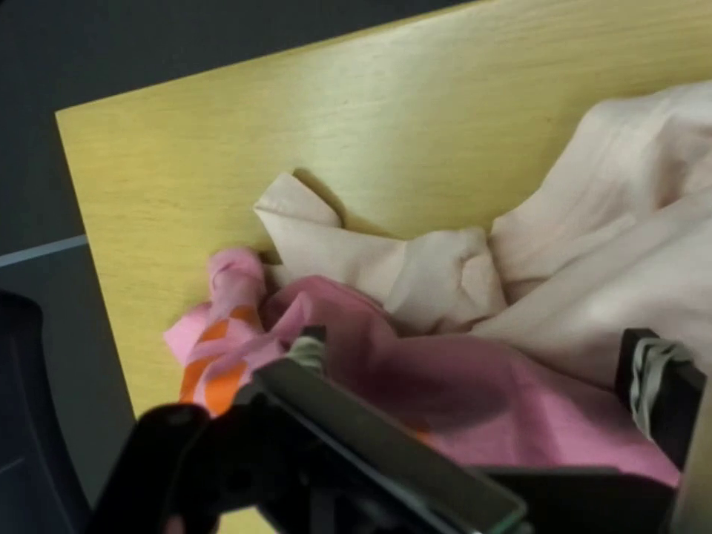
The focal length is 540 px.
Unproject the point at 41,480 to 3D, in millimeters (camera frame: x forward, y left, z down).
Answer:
(679, 385, 263)

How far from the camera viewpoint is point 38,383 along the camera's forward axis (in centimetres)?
67.6

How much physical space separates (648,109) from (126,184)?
0.298m

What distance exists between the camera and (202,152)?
30.8 cm

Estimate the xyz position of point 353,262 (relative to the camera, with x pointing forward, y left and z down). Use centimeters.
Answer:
(25.3, 0.1, -0.2)

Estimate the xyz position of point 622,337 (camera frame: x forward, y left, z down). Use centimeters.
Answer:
(15.0, -7.4, 2.0)

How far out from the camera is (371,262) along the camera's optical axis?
9.80 inches

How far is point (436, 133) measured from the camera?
0.233 metres

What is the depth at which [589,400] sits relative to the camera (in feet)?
0.517

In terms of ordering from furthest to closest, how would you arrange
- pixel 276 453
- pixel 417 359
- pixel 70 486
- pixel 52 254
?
pixel 70 486 > pixel 52 254 > pixel 417 359 > pixel 276 453

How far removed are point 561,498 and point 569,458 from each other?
8.3 cm

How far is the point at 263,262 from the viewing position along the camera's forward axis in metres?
0.304

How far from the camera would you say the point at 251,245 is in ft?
1.008

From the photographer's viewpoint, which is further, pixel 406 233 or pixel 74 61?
pixel 74 61

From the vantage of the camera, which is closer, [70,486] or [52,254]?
[52,254]

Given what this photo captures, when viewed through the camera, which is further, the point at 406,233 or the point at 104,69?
the point at 104,69

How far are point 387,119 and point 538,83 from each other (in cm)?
6.7

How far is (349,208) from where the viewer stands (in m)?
0.266

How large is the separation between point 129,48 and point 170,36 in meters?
0.197

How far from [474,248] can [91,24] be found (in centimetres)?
192.0

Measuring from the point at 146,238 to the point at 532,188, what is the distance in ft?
0.811

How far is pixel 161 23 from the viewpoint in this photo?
5.154 ft

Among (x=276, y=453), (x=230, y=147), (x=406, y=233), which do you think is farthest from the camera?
(x=230, y=147)
